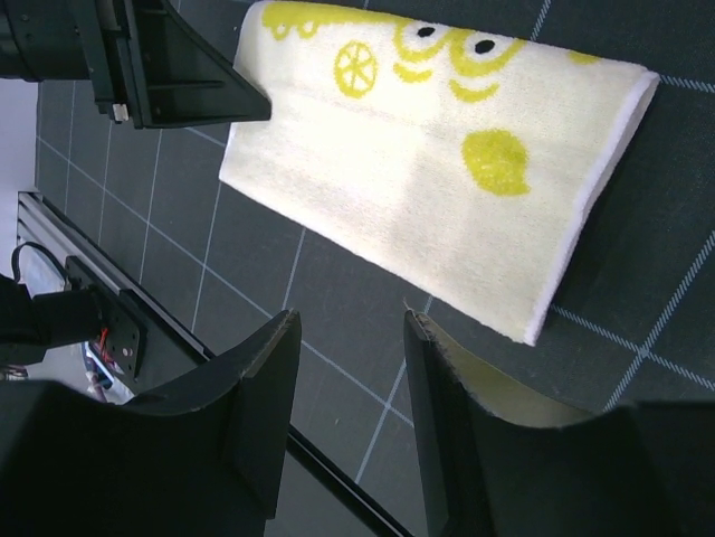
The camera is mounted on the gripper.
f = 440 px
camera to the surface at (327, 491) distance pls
about 32.4cm
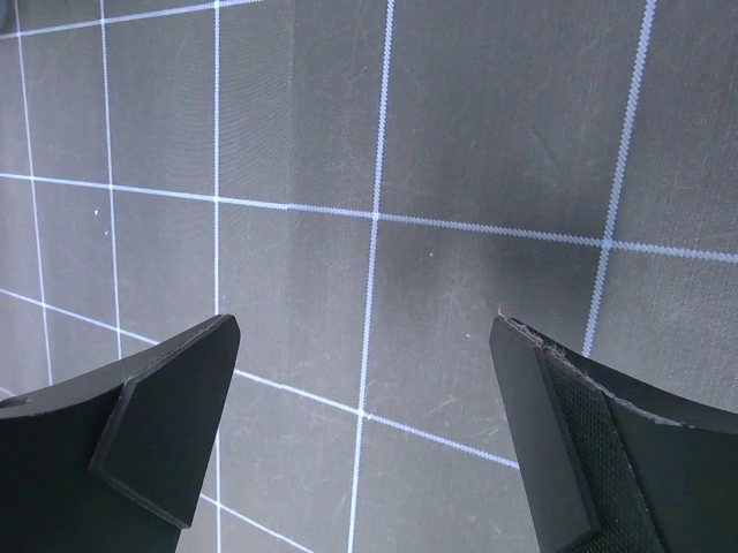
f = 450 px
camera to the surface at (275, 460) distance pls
about 28.6cm
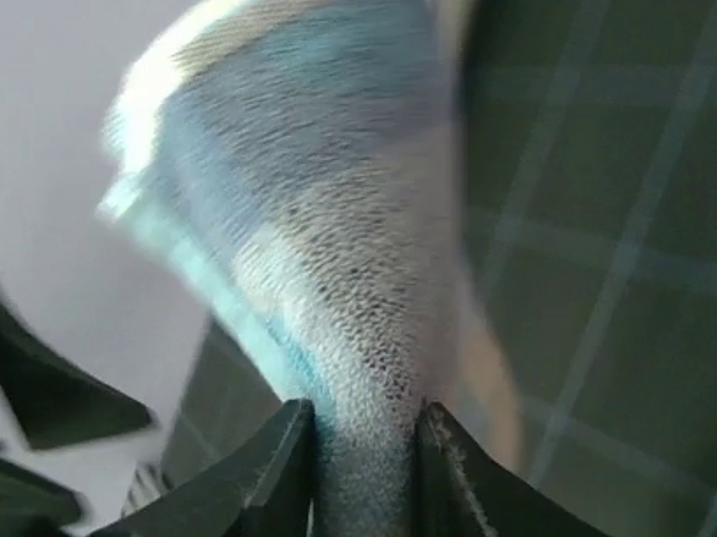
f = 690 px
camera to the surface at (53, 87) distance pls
about 77.8cm
